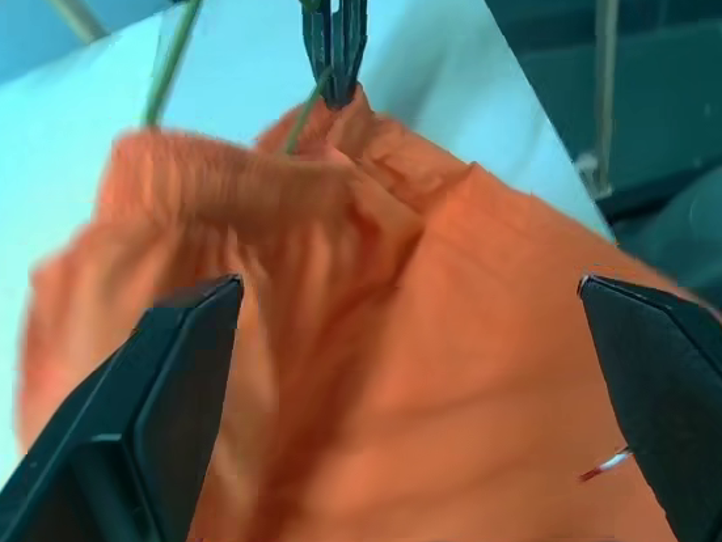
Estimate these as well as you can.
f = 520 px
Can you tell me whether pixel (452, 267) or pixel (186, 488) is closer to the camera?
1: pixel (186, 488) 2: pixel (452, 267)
1
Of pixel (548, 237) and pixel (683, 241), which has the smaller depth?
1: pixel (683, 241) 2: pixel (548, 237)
2
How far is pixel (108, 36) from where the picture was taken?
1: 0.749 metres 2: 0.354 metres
1
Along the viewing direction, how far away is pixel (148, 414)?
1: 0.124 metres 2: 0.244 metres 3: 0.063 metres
3
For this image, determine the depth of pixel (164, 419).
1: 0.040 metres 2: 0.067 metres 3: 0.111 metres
2
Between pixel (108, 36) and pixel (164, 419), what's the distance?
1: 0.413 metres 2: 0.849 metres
2
